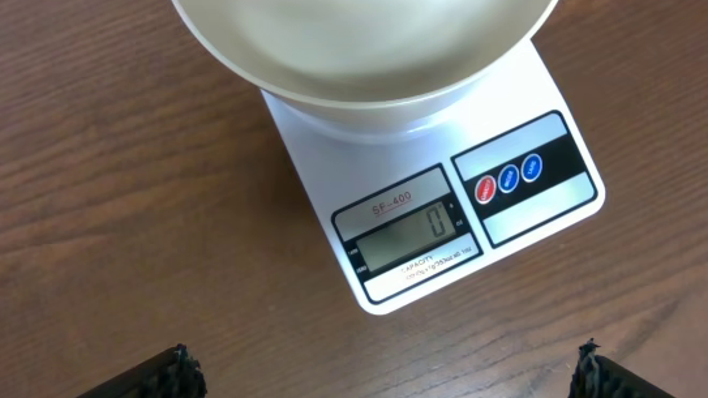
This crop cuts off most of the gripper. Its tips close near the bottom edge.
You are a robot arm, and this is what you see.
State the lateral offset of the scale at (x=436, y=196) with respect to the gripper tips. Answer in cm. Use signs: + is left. -2.6
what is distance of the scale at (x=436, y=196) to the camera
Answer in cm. 23.2
